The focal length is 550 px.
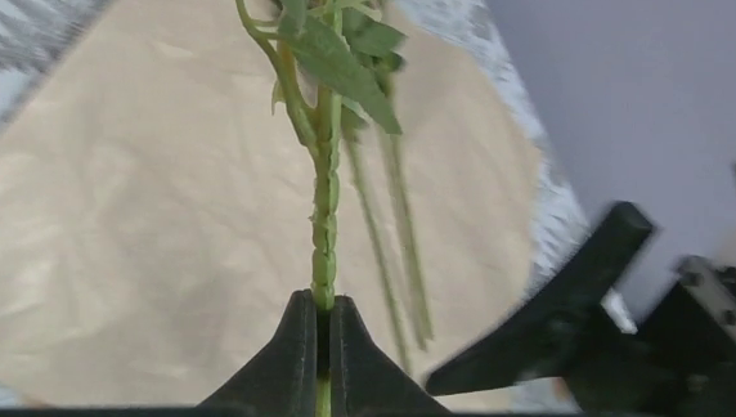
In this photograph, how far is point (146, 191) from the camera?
15.90 inches

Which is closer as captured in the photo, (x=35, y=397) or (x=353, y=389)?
(x=353, y=389)

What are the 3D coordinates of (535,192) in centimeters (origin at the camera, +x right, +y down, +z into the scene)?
(23.0, -2.1, 77.6)

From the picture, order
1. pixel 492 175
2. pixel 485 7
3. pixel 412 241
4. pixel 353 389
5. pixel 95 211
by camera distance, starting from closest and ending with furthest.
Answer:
pixel 353 389 < pixel 95 211 < pixel 412 241 < pixel 492 175 < pixel 485 7

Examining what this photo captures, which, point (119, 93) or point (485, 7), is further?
point (485, 7)

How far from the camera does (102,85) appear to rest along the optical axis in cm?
40.7

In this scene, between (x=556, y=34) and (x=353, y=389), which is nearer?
(x=353, y=389)

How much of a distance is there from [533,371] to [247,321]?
23.4 cm

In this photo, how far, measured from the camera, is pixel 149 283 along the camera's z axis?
0.386m

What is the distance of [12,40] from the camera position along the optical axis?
37.5 cm

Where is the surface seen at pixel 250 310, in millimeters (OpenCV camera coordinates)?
(-94, 81, 432)

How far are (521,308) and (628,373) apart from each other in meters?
0.053

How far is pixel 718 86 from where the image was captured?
74.2 cm

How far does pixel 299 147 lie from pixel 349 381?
0.441m

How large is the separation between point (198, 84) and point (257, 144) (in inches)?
2.77

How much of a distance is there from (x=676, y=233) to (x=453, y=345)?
45.7cm

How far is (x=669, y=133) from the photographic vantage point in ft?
2.606

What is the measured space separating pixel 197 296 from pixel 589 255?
0.279 metres

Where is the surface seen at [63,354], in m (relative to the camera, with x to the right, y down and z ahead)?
(-0.195, 0.093, 0.337)

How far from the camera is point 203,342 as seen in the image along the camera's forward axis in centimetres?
39.9

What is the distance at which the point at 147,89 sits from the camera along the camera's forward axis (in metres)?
0.430

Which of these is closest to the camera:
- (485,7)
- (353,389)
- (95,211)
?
(353,389)

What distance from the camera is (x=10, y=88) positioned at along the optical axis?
364mm
